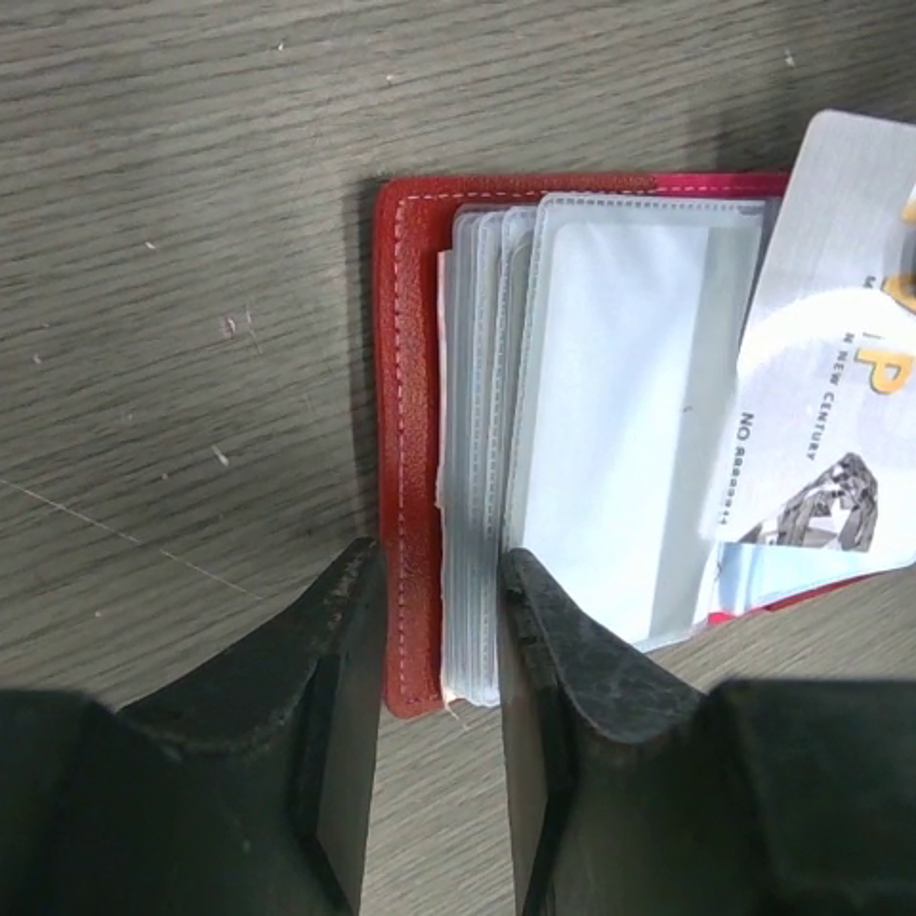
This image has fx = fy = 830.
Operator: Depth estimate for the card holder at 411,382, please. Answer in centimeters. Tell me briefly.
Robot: 14.5 centimeters from the camera.
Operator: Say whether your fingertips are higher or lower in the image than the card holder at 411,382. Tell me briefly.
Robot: The fingertips are lower in the image.
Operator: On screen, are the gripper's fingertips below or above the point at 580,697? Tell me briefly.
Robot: The gripper's fingertips appear above the point at 580,697 in the image.
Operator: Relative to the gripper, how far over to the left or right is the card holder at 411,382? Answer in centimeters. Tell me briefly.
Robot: Probably 0.4 centimeters left.
